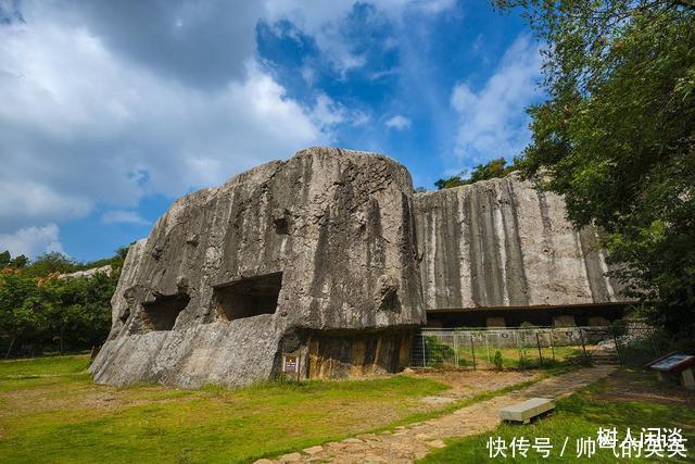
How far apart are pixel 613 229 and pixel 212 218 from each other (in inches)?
668

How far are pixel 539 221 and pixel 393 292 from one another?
14.8 metres

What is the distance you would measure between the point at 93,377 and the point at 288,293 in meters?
14.0

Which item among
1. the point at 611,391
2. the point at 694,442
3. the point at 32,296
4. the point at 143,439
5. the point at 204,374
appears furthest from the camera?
the point at 32,296

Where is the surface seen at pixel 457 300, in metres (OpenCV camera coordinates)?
(7.14, 4.43, 26.89)

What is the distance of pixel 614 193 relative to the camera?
10.8m

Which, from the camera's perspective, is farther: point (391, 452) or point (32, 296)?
point (32, 296)

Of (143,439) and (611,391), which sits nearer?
(143,439)

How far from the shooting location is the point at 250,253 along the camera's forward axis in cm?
1762

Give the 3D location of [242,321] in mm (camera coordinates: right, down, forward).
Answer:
(-4085, 3471, 16188)

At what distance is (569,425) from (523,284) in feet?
64.3

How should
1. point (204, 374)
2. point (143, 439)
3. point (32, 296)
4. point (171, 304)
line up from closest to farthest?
point (143, 439)
point (204, 374)
point (171, 304)
point (32, 296)

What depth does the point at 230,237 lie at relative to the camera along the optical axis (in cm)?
1906

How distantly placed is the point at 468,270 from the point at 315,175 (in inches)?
572

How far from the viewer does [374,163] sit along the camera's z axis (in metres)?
17.9

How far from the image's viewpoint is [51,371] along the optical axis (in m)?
27.8

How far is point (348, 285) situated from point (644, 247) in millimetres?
9366

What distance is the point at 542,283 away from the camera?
25.1 meters

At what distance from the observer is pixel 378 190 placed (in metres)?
17.5

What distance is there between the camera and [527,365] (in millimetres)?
15969

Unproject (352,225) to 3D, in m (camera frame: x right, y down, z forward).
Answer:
(0.19, -0.26, 16.47)

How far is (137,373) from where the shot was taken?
18.4 meters

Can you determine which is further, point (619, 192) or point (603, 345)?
point (603, 345)
